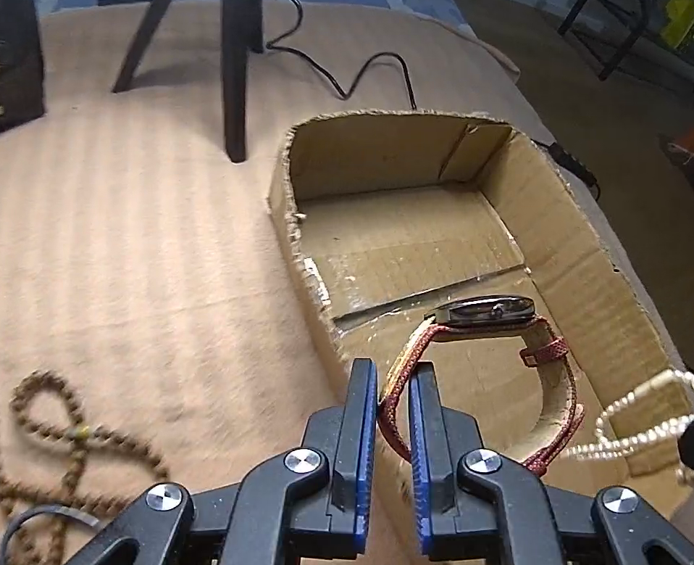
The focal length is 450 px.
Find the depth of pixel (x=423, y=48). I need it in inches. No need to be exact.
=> 17 inches
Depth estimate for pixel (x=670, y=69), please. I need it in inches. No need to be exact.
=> 75 inches
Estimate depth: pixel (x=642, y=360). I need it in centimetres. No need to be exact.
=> 22 centimetres
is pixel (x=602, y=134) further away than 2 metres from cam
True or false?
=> False
